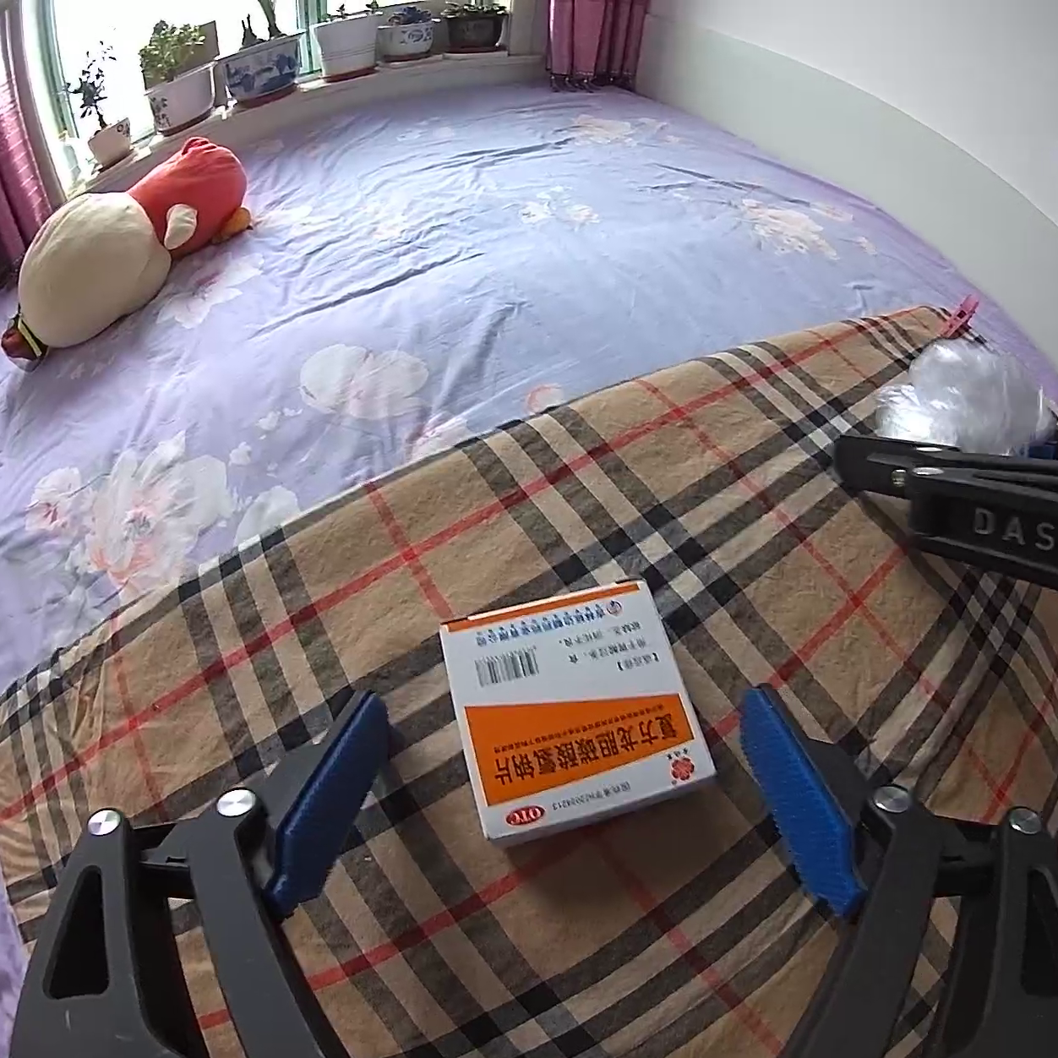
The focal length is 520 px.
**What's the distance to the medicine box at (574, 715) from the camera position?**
I'd estimate 0.108 m.

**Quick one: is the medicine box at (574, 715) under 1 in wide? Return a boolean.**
false

